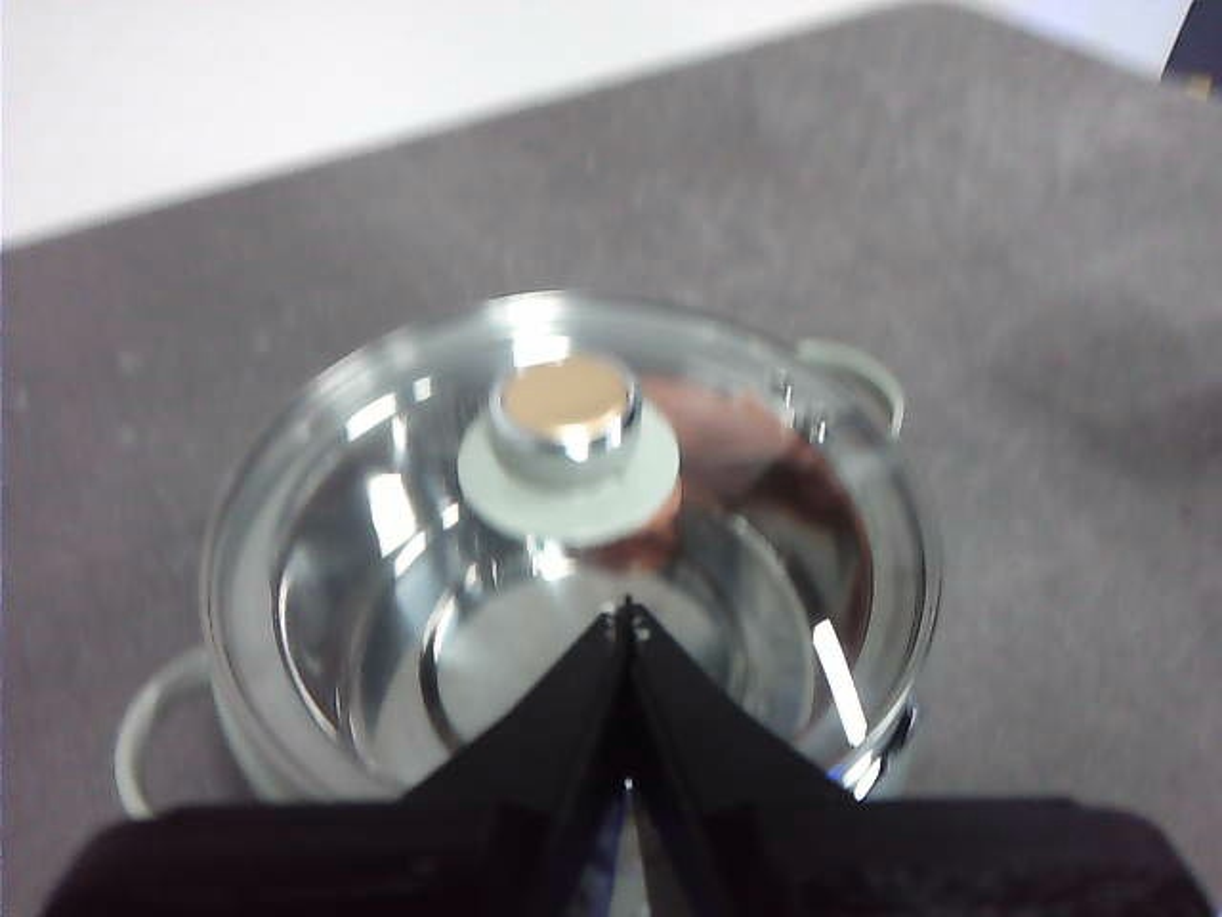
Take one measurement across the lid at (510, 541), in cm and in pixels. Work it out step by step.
Actual size ≈ 24.2 cm
Edge pixels: (206, 557), (921, 521)
Size in the image = √((921 - 206)² + (557 - 521)²) = 716 px
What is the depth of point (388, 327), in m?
0.59
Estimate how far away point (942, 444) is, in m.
0.51
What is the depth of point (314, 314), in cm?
59.8
